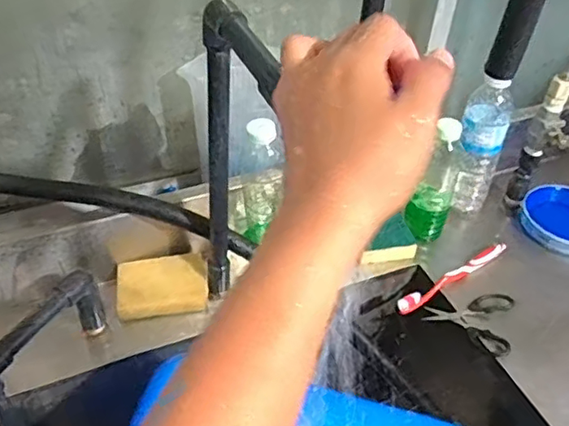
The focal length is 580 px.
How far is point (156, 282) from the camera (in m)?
0.672
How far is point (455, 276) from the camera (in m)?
0.736
